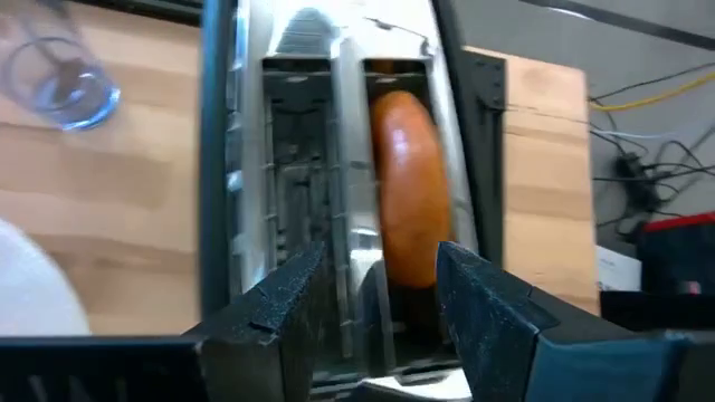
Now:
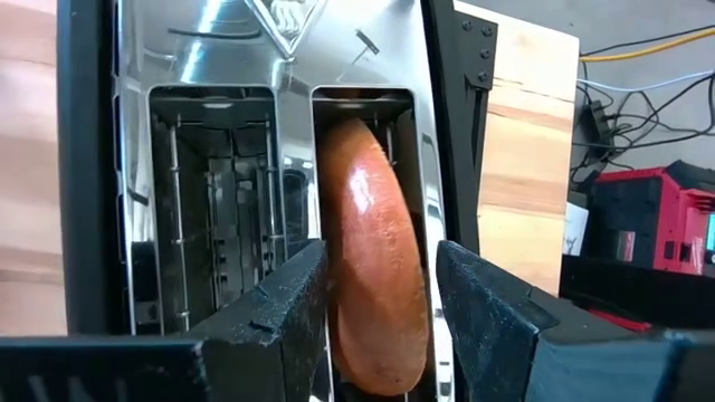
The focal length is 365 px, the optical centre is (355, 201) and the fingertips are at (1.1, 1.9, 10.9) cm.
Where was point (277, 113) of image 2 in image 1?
[335, 84]
